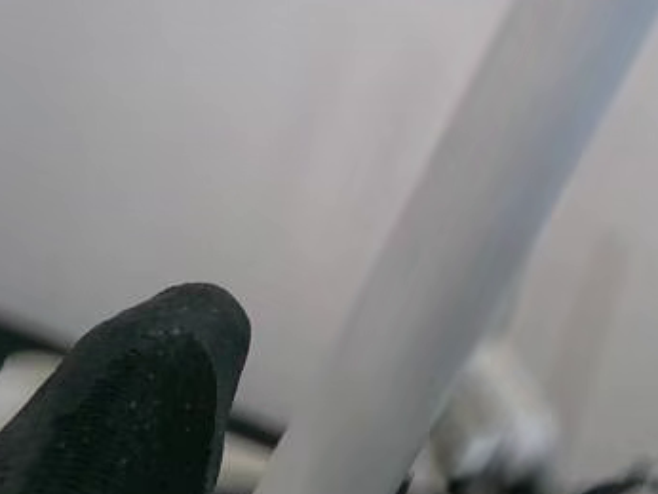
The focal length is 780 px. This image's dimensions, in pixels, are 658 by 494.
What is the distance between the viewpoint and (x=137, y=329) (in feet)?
0.264

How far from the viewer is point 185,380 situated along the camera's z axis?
0.267 ft

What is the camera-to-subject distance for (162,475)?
0.078 m

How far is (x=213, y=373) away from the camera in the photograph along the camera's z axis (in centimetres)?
8.8

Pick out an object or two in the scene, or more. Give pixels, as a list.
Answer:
- leg (544, 145)
